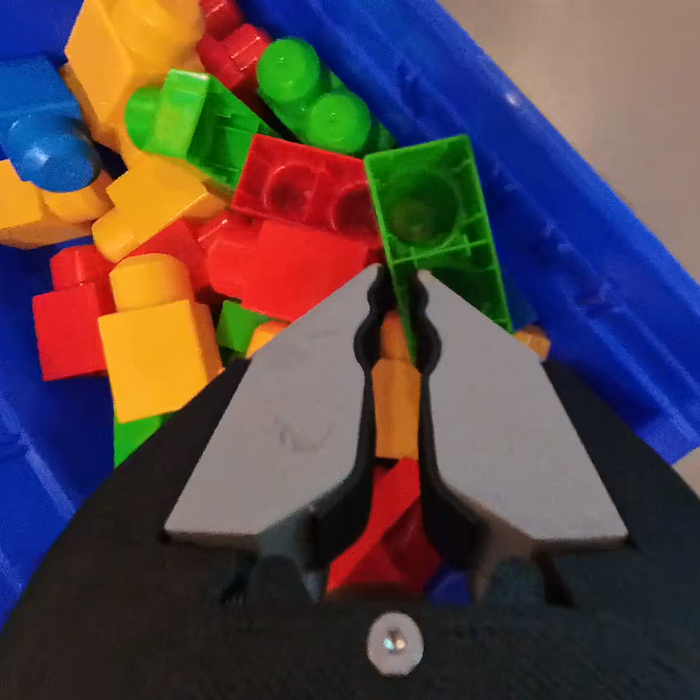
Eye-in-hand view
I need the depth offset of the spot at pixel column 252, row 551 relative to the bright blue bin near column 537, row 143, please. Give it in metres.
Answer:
-0.04
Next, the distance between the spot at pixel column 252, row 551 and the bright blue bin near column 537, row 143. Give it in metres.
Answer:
0.10
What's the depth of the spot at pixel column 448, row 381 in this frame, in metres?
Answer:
0.09
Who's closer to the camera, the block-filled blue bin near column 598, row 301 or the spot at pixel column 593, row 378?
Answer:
block-filled blue bin near column 598, row 301
